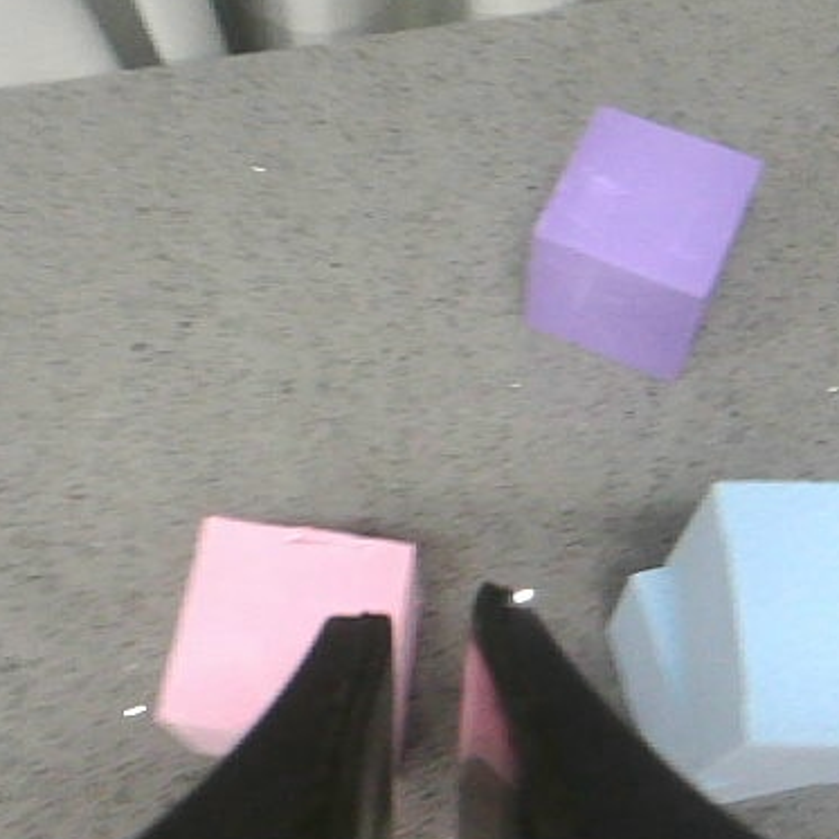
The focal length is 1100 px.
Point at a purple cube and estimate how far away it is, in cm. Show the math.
Position in the image: (639, 219)
Endpoints: (589, 347), (675, 132)
Size in the image = √((675 - 589)² + (347 - 132)²) = 232 px
Real size ≈ 7.9 cm
Distance = focal length × real size / size in the image = 1100 × 7.9 / 232 = 37.5 cm
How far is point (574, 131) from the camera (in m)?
0.450
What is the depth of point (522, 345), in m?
0.409
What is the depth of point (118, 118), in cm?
45.7
